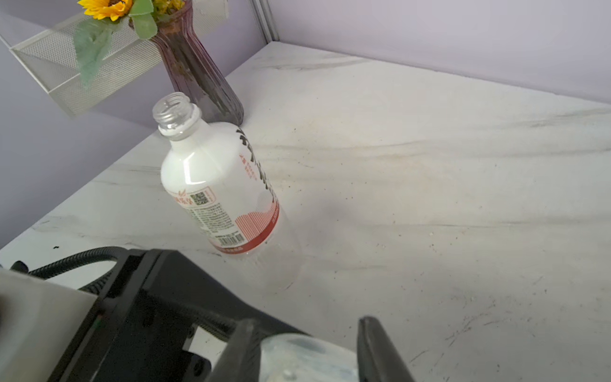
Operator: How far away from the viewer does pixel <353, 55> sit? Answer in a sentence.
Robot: The scene depth at pixel <353, 55> is 67.3 cm.
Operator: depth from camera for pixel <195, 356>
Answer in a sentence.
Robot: Seen from the camera, pixel <195, 356> lies at a depth of 17.6 cm.
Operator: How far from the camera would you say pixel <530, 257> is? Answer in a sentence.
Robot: Pixel <530, 257> is at a depth of 31.6 cm.
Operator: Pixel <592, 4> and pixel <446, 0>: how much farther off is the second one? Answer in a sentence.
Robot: The depth of pixel <446, 0> exceeds that of pixel <592, 4> by 10.6 cm.
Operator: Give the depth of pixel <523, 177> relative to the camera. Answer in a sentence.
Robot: Measured from the camera, pixel <523, 177> is 36.7 cm away.
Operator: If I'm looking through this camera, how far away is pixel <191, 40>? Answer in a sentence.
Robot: From the lens, pixel <191, 40> is about 46.4 cm away.
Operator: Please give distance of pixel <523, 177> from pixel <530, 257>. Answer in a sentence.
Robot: A string stretched from pixel <523, 177> to pixel <530, 257> would measure 9.6 cm.
